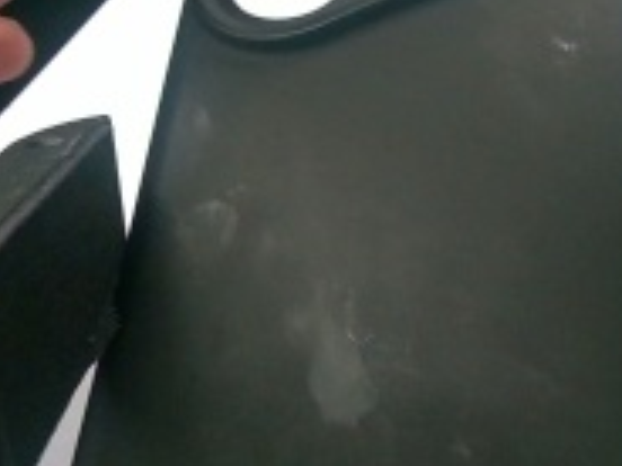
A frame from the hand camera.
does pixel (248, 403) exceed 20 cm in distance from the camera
No.
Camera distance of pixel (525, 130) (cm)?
About 9.0 cm.
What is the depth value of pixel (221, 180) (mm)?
About 93 mm.
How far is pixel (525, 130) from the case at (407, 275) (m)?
About 0.025 m.
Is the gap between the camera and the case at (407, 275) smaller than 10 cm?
Yes.
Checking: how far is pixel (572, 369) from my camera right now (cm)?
About 7.8 cm.
